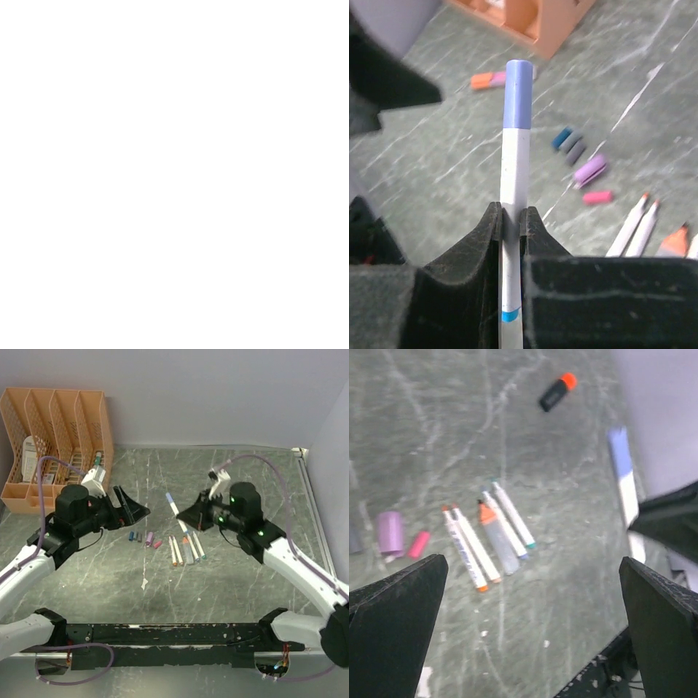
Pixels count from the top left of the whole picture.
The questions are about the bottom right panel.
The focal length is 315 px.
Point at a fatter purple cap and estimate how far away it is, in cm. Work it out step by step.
Location: (390, 531)
Opposite edges: (389, 511), (391, 554)
Size in the image = √((391 − 389)² + (554 − 511)²) = 43 px
Real size ≈ 4.2 cm
Depth = focal length × real size ÷ size in the image = 315 × 4.2 ÷ 43 = 30.8 cm
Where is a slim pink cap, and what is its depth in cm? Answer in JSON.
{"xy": [419, 545], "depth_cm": 33.2}
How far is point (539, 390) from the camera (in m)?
0.520
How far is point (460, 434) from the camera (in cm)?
40.0
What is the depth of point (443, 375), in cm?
39.7
